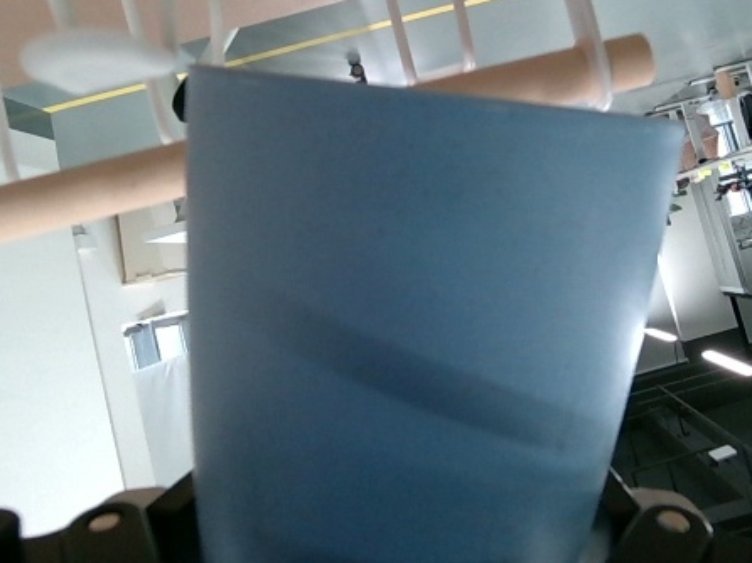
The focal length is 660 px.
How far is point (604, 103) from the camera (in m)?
0.166
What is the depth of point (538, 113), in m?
0.073
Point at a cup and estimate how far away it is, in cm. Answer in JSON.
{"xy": [408, 332], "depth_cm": 7.8}
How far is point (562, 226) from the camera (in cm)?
7.8
